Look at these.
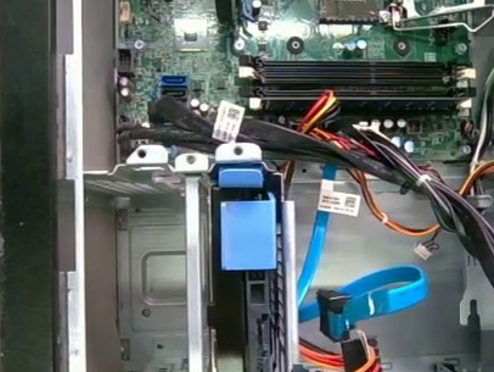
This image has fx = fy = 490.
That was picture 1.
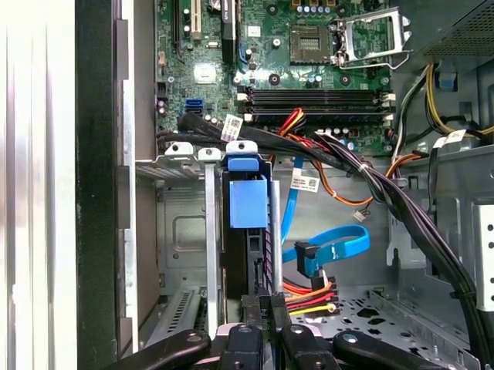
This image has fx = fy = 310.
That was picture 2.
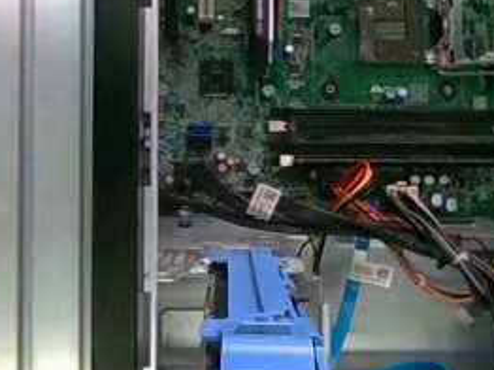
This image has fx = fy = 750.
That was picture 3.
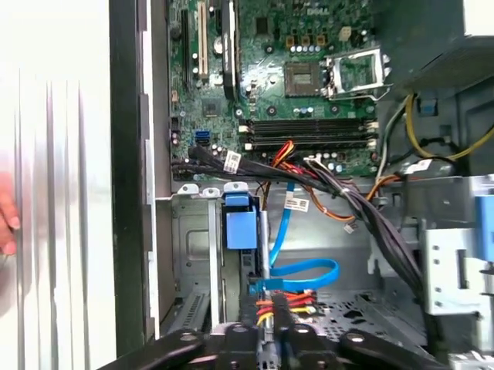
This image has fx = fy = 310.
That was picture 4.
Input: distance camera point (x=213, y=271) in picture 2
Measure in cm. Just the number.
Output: 16.8
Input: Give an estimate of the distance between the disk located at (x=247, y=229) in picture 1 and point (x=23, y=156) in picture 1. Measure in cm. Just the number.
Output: 8.1
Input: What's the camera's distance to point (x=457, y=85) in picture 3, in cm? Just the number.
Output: 47.7
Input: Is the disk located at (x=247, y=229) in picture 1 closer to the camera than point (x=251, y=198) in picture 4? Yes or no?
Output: yes
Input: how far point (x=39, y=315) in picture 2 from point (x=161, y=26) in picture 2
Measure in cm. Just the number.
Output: 32.1
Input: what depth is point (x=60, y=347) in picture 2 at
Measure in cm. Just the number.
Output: 30.9
